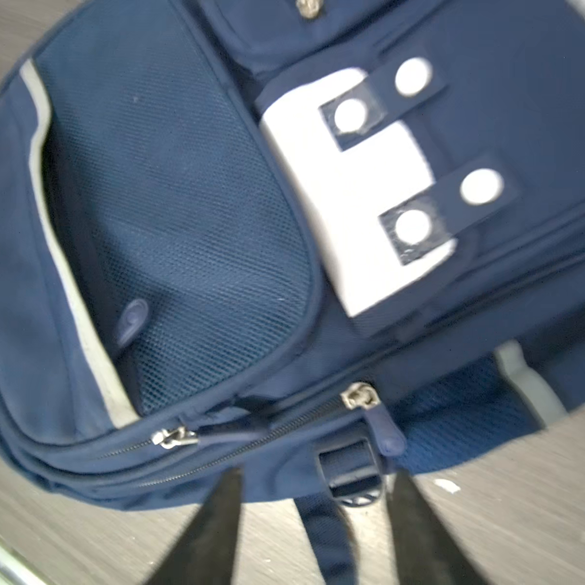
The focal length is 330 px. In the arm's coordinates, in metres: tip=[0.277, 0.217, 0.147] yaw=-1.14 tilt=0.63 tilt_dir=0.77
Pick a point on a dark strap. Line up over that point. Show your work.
Dark strap: at (320, 510)
Going straight down, the gripper lands at: (345, 430)
Offset right in the image: about -0.030 m
Offset up in the image: about -0.071 m
Image right, in the arm's axes = (cos(yaw), sin(yaw)) = (cos(-1.14), sin(-1.14)) = (0.418, -0.909)
Image up, in the arm's axes = (-sin(yaw), cos(yaw)) = (0.909, 0.418)
Move = offset right * image right + offset up * image up = -0.030 * (0.418, -0.909) + (-0.071) * (0.909, 0.418) = (-0.077, -0.002) m
New position = tip + move = (0.277, 0.217) + (-0.077, -0.002) = (0.200, 0.215) m
Length of the move = sqrt((-0.077)^2 + (-0.002)^2) = 0.077 m
Lined up before moving (within 0.02 m)? 0.077 >= 0.02, so no
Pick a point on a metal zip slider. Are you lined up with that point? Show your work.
Metal zip slider: at (361, 397)
Going straight down, the gripper lands at: (345, 430)
Offset right in the image: about 0.008 m
Offset up in the image: about 0.015 m
Image right, in the arm's axes = (cos(yaw), sin(yaw)) = (cos(-1.14), sin(-1.14)) = (0.418, -0.909)
Image up, in the arm's axes = (-sin(yaw), cos(yaw)) = (0.909, 0.418)
Move = offset right * image right + offset up * image up = 0.008 * (0.418, -0.909) + 0.015 * (0.909, 0.418) = (0.017, -0.001) m
New position = tip + move = (0.277, 0.217) + (0.017, -0.001) = (0.294, 0.216) m
Length of the move = sqrt(0.017^2 + (-0.001)^2) = 0.017 m
Lined up (within 0.02 m)? 0.017 < 0.02, so yes
